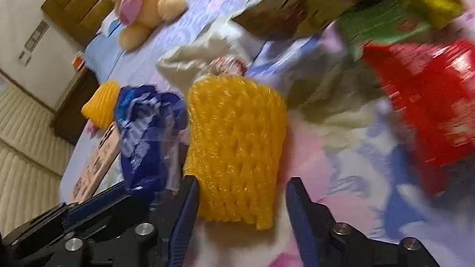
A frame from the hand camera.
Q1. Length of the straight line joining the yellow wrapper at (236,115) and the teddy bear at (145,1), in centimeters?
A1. The distance is about 43 cm.

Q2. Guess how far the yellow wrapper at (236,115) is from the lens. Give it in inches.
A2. About 5 in.

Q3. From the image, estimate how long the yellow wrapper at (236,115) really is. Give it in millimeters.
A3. close to 75 mm

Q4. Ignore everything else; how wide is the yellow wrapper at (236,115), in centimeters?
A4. 5 cm

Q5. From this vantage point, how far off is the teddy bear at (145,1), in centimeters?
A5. Looks like 43 cm.

